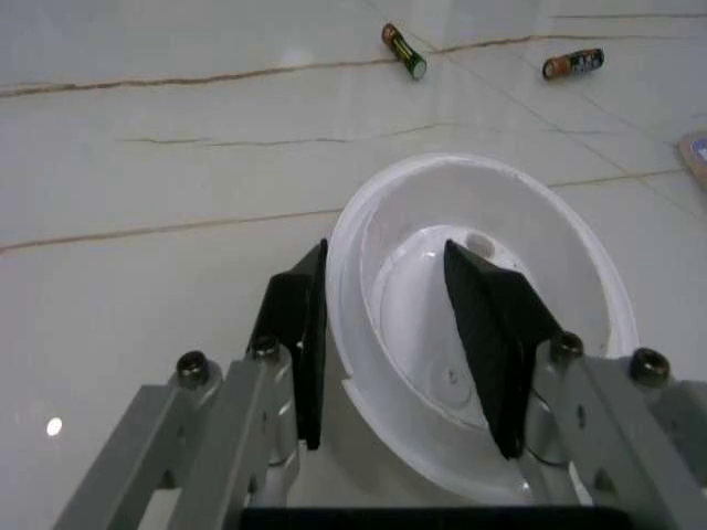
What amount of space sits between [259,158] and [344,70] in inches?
3.06

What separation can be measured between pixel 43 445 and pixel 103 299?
0.039m

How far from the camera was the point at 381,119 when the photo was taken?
0.623 ft

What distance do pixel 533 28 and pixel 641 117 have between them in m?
0.093

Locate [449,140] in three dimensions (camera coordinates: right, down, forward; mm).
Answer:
(52, -47, 183)

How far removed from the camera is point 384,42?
231 mm

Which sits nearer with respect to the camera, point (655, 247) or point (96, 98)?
point (655, 247)

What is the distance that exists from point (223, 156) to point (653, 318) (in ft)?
0.606

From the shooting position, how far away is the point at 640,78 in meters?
0.226

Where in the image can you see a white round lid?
(425, 320)

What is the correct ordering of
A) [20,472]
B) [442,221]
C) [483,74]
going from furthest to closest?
[483,74] > [442,221] > [20,472]

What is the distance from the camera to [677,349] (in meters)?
0.125

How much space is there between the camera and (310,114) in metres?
0.190

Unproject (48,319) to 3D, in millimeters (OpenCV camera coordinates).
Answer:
(-102, 15, 121)

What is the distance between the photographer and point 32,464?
0.323 ft

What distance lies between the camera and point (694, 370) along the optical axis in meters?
0.121

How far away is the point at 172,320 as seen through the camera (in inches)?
4.86
